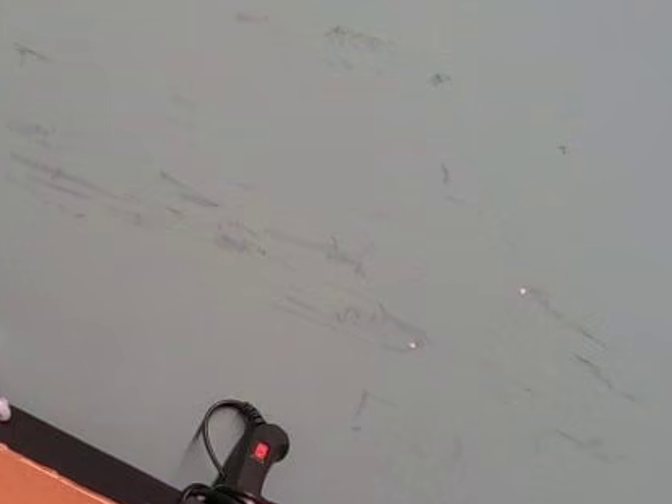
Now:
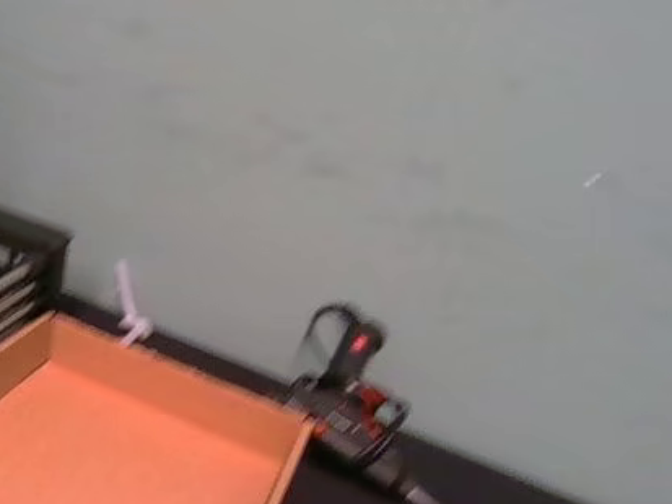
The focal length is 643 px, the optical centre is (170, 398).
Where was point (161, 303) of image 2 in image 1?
[24, 381]
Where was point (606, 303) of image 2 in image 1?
[526, 427]
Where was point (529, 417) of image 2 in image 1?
out of view
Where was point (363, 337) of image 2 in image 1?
[265, 444]
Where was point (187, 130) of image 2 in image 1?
[76, 182]
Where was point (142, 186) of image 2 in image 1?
[15, 240]
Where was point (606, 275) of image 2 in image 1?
[528, 397]
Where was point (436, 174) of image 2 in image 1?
[356, 266]
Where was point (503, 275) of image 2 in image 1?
[421, 386]
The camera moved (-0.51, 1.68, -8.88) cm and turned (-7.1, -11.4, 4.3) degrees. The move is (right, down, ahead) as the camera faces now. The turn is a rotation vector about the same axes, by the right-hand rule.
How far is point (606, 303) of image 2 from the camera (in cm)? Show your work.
Match in image 1: (526, 427)
Lens distortion: small
With the camera's turn undone = (526, 427) rotated by (7.1, 11.4, -4.3) degrees = (717, 309)
Disparity in x = 717 - 606 = 111 px
Pixels from centre = 717 - 170 = 547 px
Depth = (focal length × move right - pixels from centre × move ahead) / disparity = (643 × (-0.51) - 547 × (-8.88)) / 111 = (-327.93 - (-4857.36)) / 111 = 4529.43 / 111 = 40.8 cm
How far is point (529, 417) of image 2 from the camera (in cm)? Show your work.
Match in image 1: out of view, so can't triangulate
Depth ≈ 46.4 cm
